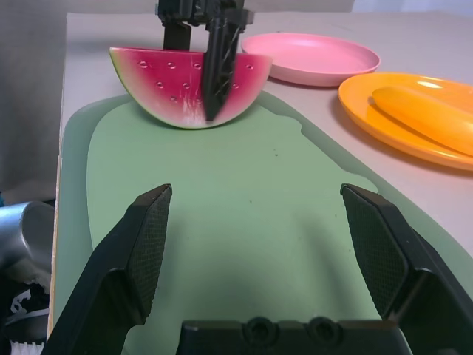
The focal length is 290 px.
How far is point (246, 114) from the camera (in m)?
0.297
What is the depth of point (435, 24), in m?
0.624
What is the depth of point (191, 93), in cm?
25.7
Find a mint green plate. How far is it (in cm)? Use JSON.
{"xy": [259, 243], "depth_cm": 17.7}
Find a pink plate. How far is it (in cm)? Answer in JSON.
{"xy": [306, 59], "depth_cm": 43.6}
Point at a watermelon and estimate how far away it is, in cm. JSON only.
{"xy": [161, 79], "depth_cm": 24.6}
